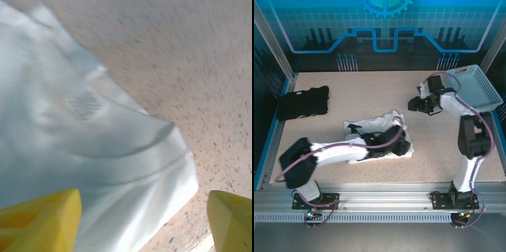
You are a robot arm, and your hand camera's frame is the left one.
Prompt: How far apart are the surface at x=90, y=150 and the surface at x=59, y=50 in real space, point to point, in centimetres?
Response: Estimated: 11.6 centimetres.

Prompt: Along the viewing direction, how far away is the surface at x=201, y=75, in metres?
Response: 0.226 metres or so.

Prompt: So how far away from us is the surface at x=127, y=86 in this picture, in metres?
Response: Looks like 0.217 metres.

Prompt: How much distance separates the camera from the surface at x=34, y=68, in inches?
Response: Depth: 8.2 inches.

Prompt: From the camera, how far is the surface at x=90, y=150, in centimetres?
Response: Around 18.8 centimetres.

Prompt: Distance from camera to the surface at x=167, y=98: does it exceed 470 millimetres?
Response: no

